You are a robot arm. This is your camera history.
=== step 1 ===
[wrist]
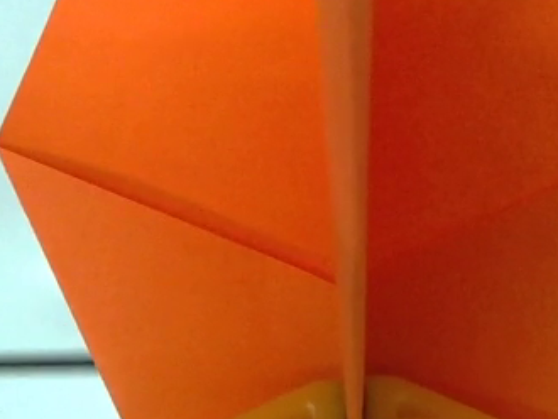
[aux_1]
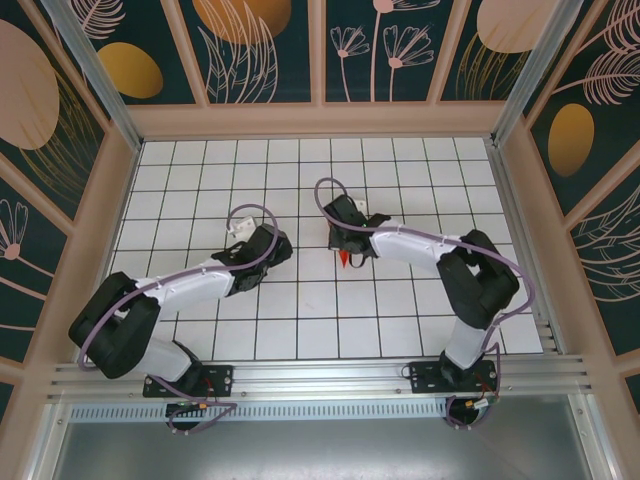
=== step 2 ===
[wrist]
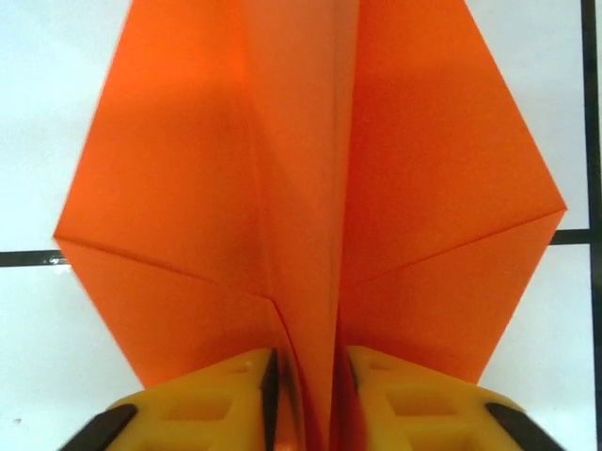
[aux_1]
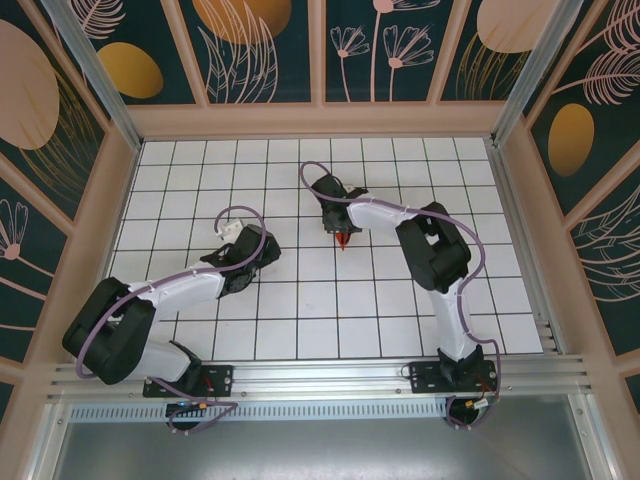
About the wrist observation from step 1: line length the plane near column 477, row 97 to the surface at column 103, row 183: 1.9 inches
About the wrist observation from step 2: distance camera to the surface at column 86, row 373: 3.8 inches
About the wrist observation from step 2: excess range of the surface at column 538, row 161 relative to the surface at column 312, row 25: 0.9 inches
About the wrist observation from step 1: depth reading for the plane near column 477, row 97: 3.1 inches
